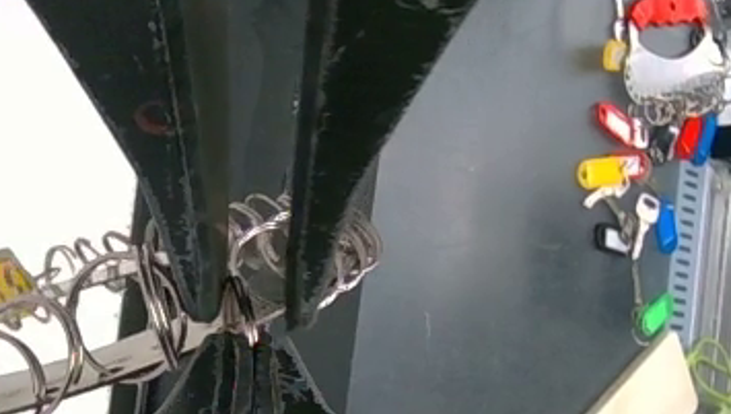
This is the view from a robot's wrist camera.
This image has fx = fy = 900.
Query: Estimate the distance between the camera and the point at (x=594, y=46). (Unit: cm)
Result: 70.4 cm.
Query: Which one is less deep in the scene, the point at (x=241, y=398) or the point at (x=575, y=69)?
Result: The point at (x=241, y=398).
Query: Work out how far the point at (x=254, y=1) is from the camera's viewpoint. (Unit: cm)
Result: 50.0 cm.
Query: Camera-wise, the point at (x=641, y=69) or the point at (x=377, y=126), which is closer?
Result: The point at (x=377, y=126).
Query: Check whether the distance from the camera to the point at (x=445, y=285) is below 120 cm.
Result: Yes.
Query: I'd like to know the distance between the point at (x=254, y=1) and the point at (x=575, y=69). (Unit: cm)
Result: 28.7 cm.
